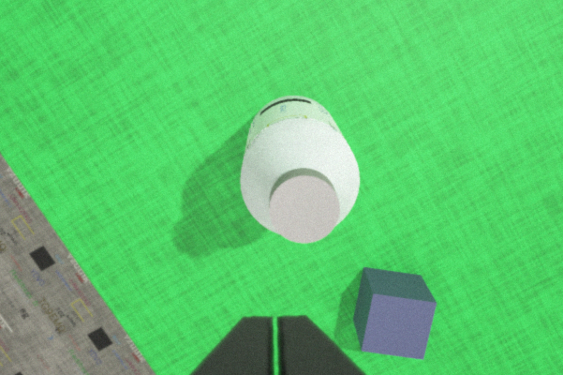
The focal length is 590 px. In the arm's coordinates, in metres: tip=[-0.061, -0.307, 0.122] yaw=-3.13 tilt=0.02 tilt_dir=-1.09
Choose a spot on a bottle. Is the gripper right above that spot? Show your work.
Bottle: at (298, 170)
Spot straight below the gripper: (273, 167)
Gap right in the image: about 0.010 m
Gap up in the image: about 0.003 m
Image right, in the arm's axes = (cos(yaw), sin(yaw)) = (cos(-3.13), sin(-3.13)) = (-1.000, -0.012)
Image up, in the arm's axes = (-sin(yaw), cos(yaw)) = (0.012, -1.000)
Move = gap right * image right + gap up * image up = 0.010 * (-1.000, -0.012) + 0.003 * (0.012, -1.000) = (-0.010, -0.003) m
New position = tip + move = (-0.061, -0.307) + (-0.010, -0.003) = (-0.071, -0.310) m
Distance to move = sqrt((-0.010)^2 + (-0.003)^2) = 0.010 m
Lined up (within 0.02 m)? 0.010 < 0.02, so yes
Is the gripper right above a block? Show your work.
Block: at (393, 313)
Spot straight below the gripper: (273, 167)
Gap right in the image: about 0.073 m
Gap up in the image: about -0.117 m
Image right, in the arm's axes = (cos(yaw), sin(yaw)) = (cos(-3.13), sin(-3.13)) = (-1.000, -0.012)
Image up, in the arm's axes = (-sin(yaw), cos(yaw)) = (0.012, -1.000)
Move = gap right * image right + gap up * image up = 0.073 * (-1.000, -0.012) + (-0.117) * (0.012, -1.000) = (-0.074, 0.116) m
New position = tip + move = (-0.061, -0.307) + (-0.074, 0.116) = (-0.135, -0.191) m
Distance to move = sqrt((-0.074)^2 + 0.116^2) = 0.138 m
Lined up (within 0.02 m)? 0.138 >= 0.02, so no
